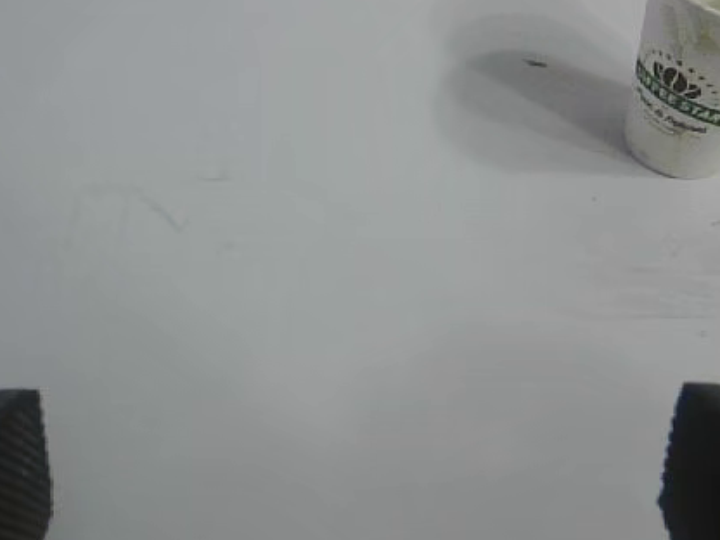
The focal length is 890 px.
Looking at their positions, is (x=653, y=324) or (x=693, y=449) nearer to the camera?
(x=693, y=449)

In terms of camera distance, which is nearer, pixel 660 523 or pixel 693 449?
pixel 693 449

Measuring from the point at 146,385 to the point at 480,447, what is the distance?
15.0cm

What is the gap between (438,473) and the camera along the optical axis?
0.381m

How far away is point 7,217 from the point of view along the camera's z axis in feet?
1.494

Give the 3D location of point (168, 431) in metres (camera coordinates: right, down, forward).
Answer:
(-0.083, 0.070, 0.392)

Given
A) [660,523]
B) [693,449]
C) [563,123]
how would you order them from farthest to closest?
[563,123] > [660,523] > [693,449]

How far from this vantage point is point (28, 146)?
0.480 meters

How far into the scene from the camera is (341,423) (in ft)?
1.290

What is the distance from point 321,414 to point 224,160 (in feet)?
0.509

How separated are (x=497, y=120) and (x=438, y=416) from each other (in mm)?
178

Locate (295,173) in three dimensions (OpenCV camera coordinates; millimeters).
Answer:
(-34, -51, 468)

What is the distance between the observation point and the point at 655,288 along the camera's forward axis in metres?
0.428

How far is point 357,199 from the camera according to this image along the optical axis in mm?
458

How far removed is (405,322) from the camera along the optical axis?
42.0cm

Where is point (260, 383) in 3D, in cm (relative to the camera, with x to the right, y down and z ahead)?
(-4.5, 5.1, 40.3)

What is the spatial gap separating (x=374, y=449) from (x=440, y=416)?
32 mm

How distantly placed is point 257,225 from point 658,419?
210mm

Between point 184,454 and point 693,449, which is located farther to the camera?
point 184,454

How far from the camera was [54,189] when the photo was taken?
465 millimetres

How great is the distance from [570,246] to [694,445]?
13.12 inches

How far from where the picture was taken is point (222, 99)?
0.498 meters

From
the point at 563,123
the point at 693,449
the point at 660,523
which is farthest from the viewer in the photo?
the point at 563,123
